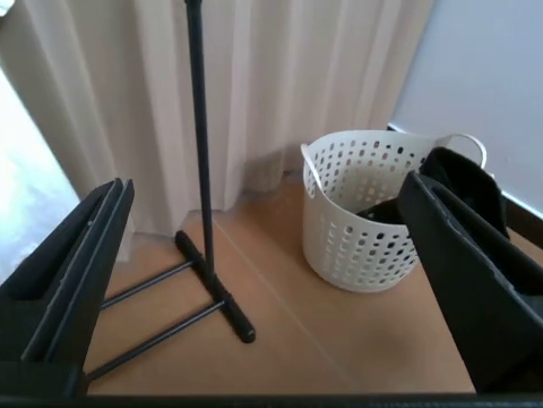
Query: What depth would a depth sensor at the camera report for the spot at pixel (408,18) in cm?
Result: The camera is separated from the spot at pixel (408,18) by 122 cm.
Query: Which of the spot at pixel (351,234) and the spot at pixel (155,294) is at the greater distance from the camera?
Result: Seen from the camera, of the spot at pixel (351,234) and the spot at pixel (155,294) the further one is the spot at pixel (155,294).
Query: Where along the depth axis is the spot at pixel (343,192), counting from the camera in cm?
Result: From the viewpoint of this photo, the spot at pixel (343,192) is 123 cm away.
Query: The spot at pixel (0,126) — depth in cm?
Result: The distance between the lens and the spot at pixel (0,126) is 51 cm.
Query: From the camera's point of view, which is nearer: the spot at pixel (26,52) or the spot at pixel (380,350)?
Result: When the spot at pixel (26,52) and the spot at pixel (380,350) are compared by distance to the camera, the closer is the spot at pixel (26,52).
